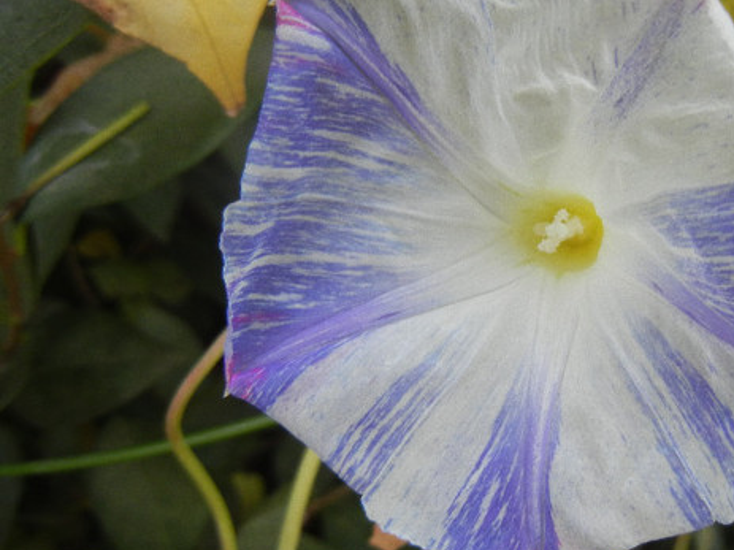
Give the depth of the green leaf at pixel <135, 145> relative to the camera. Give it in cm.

17.4 centimetres.

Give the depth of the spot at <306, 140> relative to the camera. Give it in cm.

13.2 centimetres.

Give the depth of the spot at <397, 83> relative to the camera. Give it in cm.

13.3 centimetres.

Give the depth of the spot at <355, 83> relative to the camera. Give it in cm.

13.2 centimetres.

